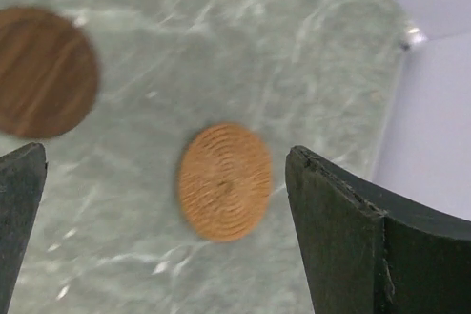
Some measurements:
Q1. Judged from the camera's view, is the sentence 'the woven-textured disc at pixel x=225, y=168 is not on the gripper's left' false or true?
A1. true

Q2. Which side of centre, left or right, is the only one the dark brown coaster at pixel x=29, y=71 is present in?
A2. left

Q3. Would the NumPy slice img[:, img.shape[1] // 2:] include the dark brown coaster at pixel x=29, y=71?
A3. no

